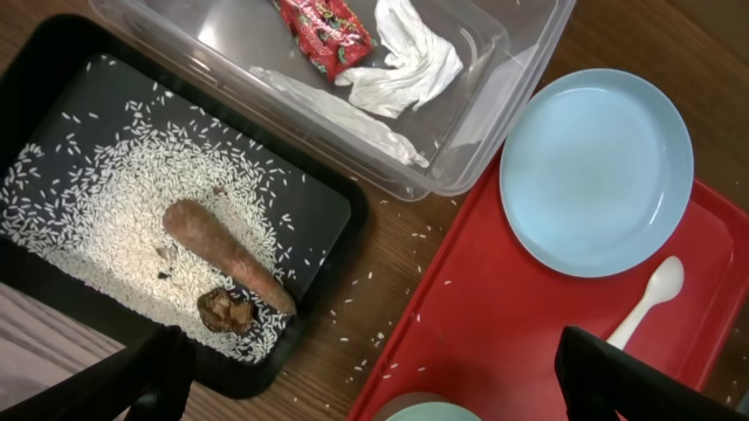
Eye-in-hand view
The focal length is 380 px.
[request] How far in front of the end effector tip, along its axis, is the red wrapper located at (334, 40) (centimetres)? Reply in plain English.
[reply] Estimated 27.0 cm.
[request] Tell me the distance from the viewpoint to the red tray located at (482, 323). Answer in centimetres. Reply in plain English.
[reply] It's 34.7 cm away.
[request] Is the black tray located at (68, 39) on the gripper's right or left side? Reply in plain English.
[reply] Easy: left.
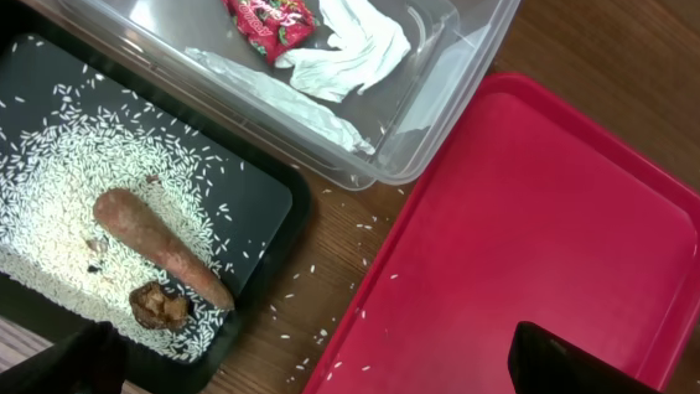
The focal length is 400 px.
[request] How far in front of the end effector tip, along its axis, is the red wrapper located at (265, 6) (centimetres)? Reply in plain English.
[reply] Estimated 27.3 cm.
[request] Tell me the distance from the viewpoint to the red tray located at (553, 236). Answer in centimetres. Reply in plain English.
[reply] It's 36.6 cm away.
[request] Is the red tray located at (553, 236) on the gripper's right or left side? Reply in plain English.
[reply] Easy: right.
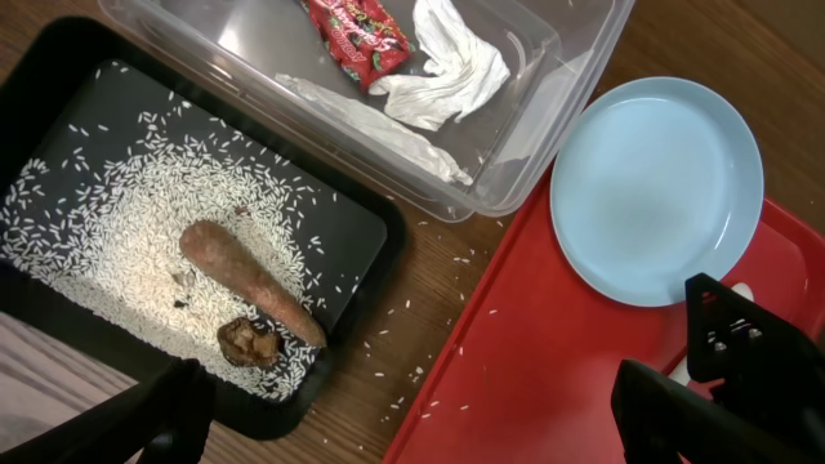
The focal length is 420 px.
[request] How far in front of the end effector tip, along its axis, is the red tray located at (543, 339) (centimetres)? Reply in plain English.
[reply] Estimated 20.4 cm.
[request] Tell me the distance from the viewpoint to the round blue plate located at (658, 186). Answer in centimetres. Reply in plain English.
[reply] It's 35.9 cm away.
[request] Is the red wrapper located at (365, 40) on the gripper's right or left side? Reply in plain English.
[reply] Easy: left.
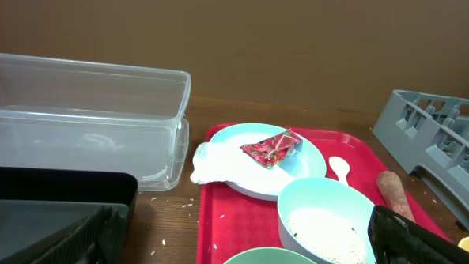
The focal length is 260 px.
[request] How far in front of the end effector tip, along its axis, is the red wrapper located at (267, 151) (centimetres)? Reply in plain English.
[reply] Estimated 25.7 cm.
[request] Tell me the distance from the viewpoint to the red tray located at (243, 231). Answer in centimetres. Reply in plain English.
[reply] It's 29.5 cm away.
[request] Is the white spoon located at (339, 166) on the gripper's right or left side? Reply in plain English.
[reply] Easy: right.
